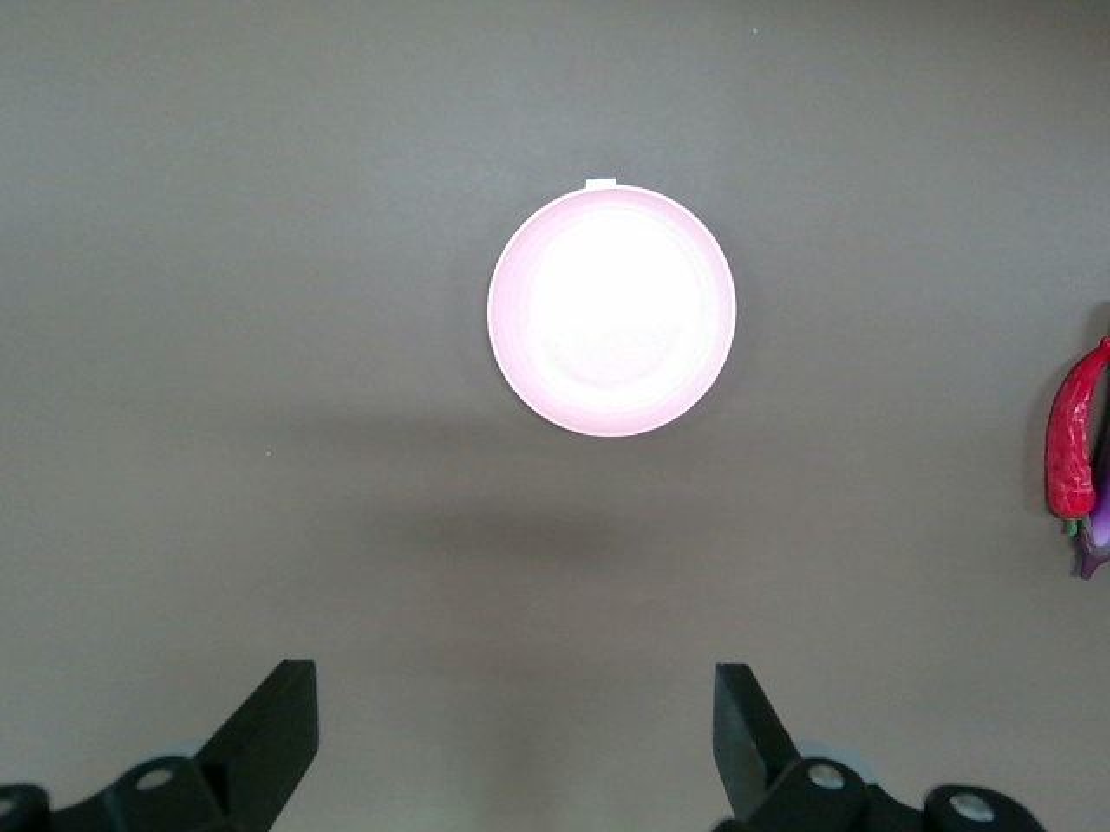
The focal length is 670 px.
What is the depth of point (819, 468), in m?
0.591
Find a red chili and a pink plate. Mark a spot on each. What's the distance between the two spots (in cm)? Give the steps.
Red chili: at (1069, 484), depth ≈ 58.7 cm
Pink plate: at (611, 290), depth ≈ 54.7 cm
Difference in the image plane ≈ 43.8 cm
Depth difference = 58.7 - 54.7 = 4.0 cm
Distance = √(difference in the image plane² + depth difference²) = √(43.8² + 4.0²) = 44.0 cm
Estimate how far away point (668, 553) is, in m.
0.600
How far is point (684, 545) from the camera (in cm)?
59.9
